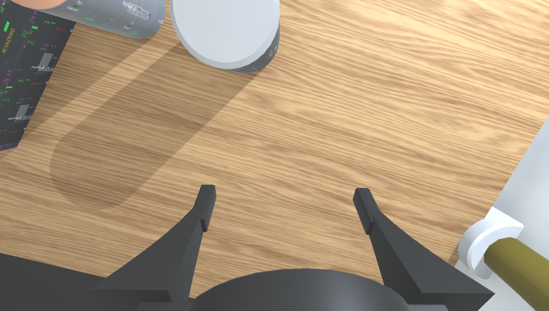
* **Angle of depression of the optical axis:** 73 deg
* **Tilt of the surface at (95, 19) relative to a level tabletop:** 90 deg
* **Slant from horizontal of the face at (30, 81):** 90 deg
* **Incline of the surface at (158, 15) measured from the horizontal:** 90 deg
